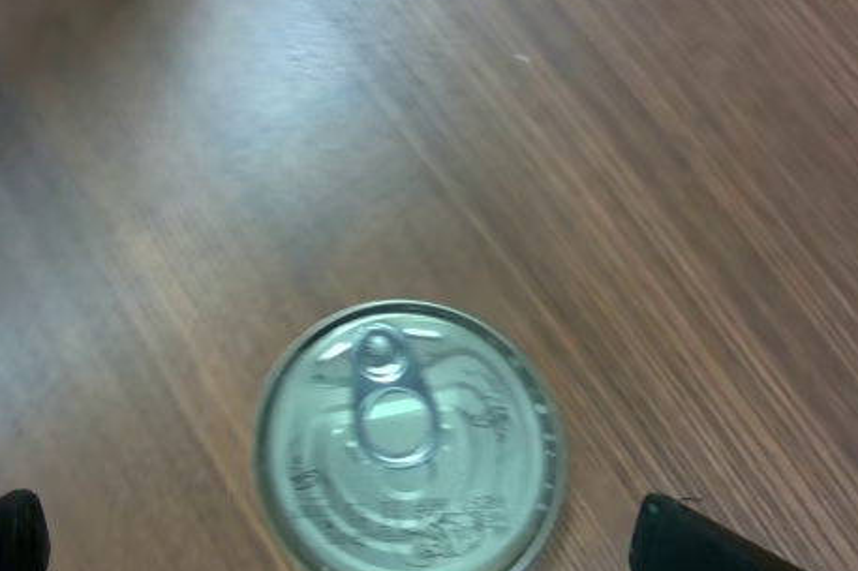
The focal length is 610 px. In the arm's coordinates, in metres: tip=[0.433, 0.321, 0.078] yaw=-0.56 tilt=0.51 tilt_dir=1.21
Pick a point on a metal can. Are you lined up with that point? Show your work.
Metal can: pixel (410, 453)
Where the gripper would land: (367, 448)
Offset right in the image ≈ 0.011 m
Offset up in the image ≈ -0.001 m
Image right, in the arm's axes = (cos(yaw), sin(yaw)) = (cos(-0.56), sin(-0.56)) = (0.847, -0.531)
Image up, in the arm's axes = (-sin(yaw), cos(yaw)) = (0.531, 0.847)
Move = offset right * image right + offset up * image up = 0.011 * (0.847, -0.531) + (-0.001) * (0.531, 0.847) = (0.009, -0.007) m
Goal = tip + move = (0.433, 0.321) + (0.009, -0.007) = (0.442, 0.314) m
Distance to move = sqrt(0.009^2 + (-0.007)^2) = 0.011 m
Lined up (within 0.02 m)? 0.011 < 0.02, so yes
